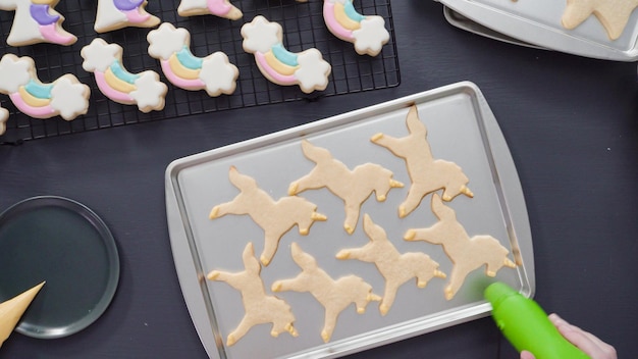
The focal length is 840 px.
Q1. Give me a length estimate for the rainbow cookie at (191, 64). Reply in plain English.
A1. It comes to about 0.104 metres.

Q2. Depth reading at the rainbow cookie at (191, 64)? Reply in plain English.
A2. It's 0.862 metres away.

